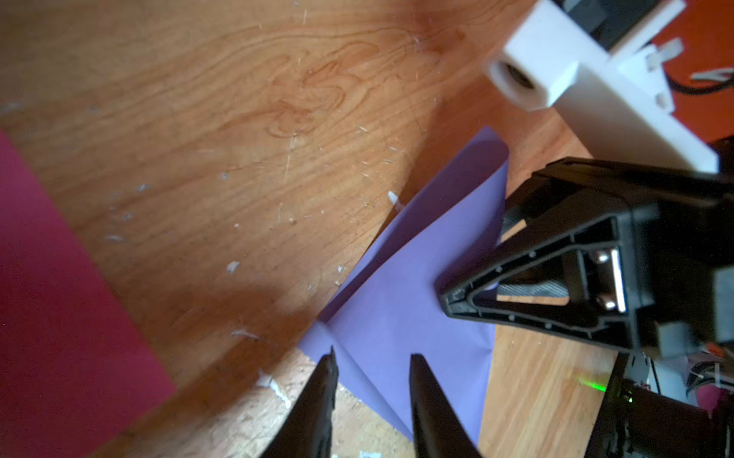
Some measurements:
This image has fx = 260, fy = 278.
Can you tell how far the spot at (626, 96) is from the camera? 10 cm
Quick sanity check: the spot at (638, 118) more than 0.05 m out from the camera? Yes
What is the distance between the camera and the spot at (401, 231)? 15 cm
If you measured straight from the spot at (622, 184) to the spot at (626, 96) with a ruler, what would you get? 3 cm
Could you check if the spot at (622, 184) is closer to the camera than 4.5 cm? No
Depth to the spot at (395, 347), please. 14 cm
